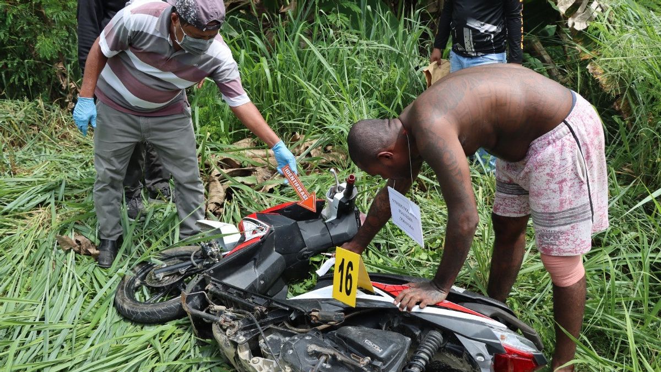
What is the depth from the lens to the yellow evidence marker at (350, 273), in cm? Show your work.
Edges: (352, 251), (352, 307)
Actual size across the view: about 23.5 cm
Apparent size = 307 - 251 = 56 px
Focal length: about 550 px
Distance = focal length * actual size / apparent size = 550 * 23.5 / 56 = 230.8 cm
